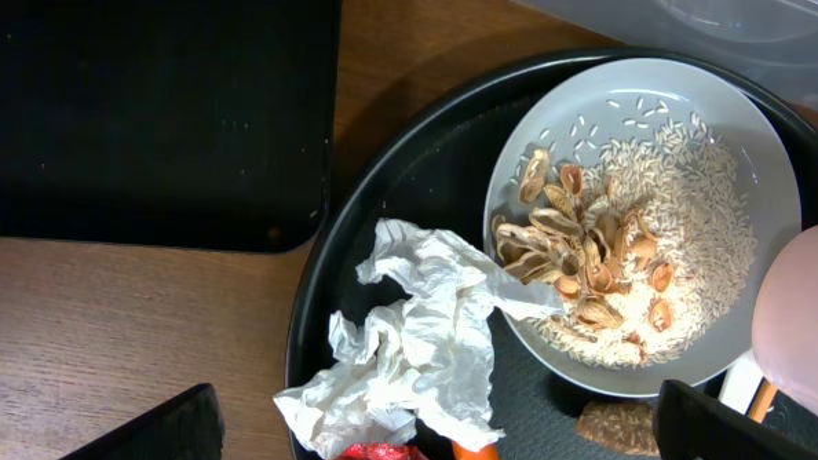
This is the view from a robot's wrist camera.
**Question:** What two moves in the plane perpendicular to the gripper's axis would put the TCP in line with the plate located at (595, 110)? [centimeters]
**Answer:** 8.9 right, 3.0 up

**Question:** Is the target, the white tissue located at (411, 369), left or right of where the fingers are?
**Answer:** left

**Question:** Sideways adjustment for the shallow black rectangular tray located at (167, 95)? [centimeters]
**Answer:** 14.6 left

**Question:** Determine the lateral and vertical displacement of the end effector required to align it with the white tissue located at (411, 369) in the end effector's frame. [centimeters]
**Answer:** 1.4 left, 7.5 down

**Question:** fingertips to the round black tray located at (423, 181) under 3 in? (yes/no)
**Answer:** No.

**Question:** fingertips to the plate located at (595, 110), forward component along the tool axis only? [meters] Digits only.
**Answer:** 0.195

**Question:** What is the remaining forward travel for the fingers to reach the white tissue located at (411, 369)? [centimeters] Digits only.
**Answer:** 9.7

